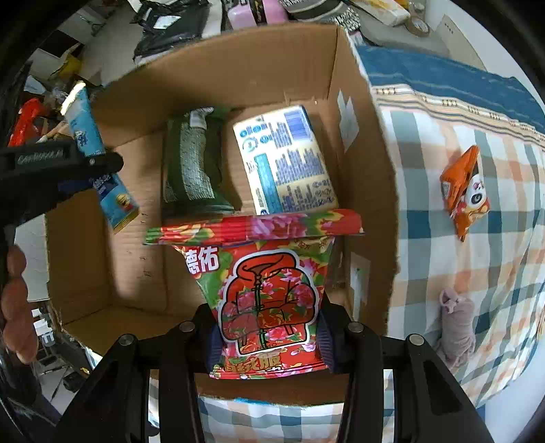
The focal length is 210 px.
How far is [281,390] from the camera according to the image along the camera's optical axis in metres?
0.101

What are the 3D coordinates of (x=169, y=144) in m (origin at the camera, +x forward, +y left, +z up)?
(0.170, 0.095, 0.072)

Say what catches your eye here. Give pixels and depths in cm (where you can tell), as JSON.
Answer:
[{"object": "checked cloth", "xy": [461, 211]}, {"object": "grey soft toy", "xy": [457, 321]}, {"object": "orange packet", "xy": [463, 188]}, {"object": "green towel", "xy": [193, 160], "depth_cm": 16.9}, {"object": "red floral pack", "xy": [268, 283], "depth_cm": 8.6}]

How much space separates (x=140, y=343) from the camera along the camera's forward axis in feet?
0.206

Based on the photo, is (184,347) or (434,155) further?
(434,155)

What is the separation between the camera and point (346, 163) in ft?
0.523

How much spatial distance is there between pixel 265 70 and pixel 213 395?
0.248 meters

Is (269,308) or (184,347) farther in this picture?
(269,308)

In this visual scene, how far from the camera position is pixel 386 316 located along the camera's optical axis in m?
0.090

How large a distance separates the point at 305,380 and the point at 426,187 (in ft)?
0.680

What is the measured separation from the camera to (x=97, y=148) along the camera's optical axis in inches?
4.95

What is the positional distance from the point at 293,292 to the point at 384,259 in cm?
5.2

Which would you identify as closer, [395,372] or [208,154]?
[395,372]

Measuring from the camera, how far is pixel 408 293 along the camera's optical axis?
176 millimetres

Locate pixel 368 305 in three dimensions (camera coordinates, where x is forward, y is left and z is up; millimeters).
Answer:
(117, -61, -53)

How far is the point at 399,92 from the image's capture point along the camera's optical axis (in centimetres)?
17.8

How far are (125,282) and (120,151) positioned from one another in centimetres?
18.4

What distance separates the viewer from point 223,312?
86mm
